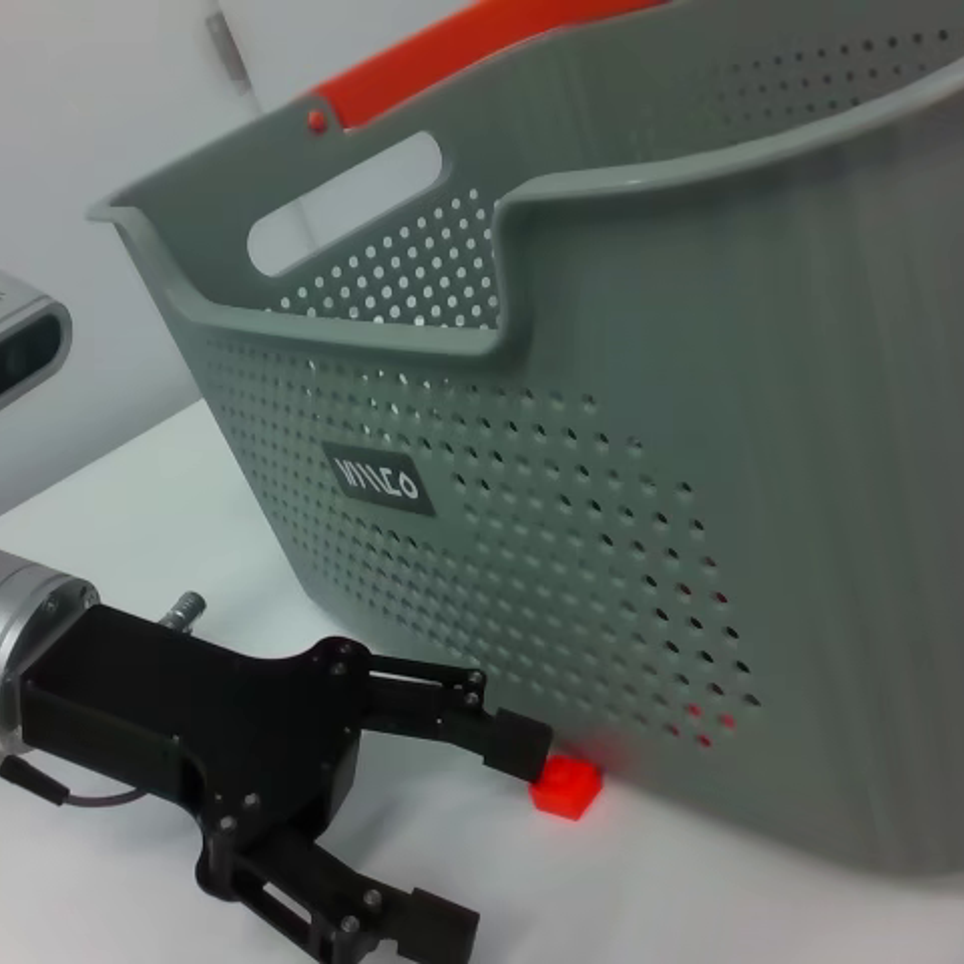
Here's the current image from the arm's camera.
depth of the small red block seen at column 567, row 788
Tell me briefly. Somewhere near 37.4 cm.
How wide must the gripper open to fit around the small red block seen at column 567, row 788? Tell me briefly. Something like 1.7 cm.
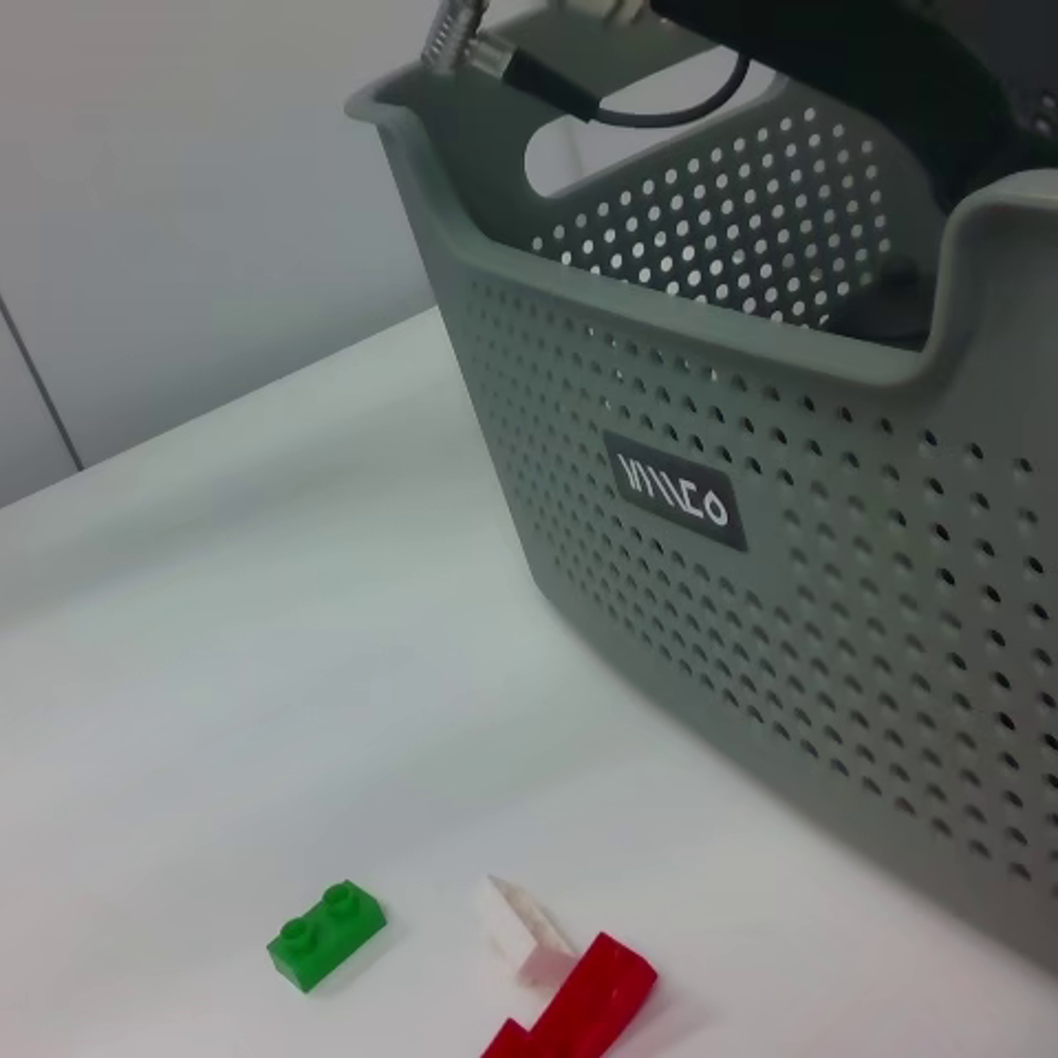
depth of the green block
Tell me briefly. Somewhere near 37.4 cm.
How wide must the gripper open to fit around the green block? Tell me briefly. Something like 1.6 cm.
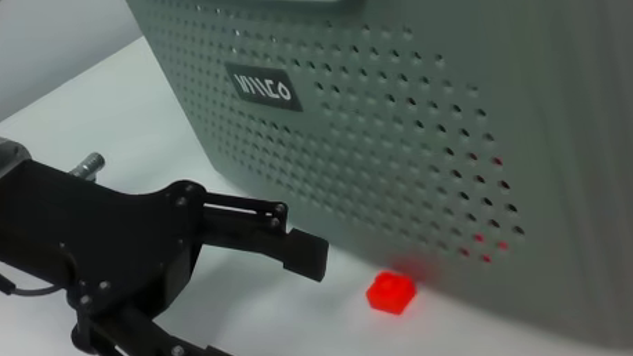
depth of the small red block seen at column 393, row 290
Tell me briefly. Somewhere near 38.7 cm.
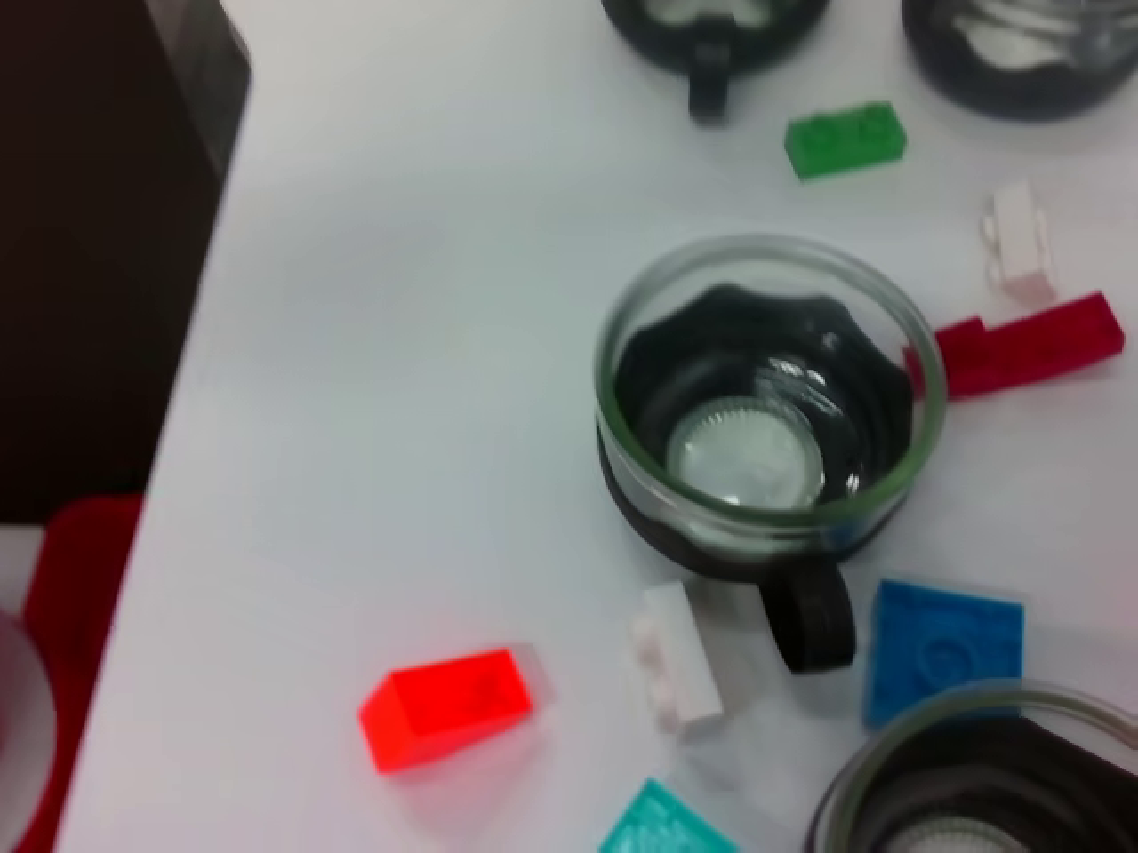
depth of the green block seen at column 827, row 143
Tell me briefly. Somewhere near 31.6 cm.
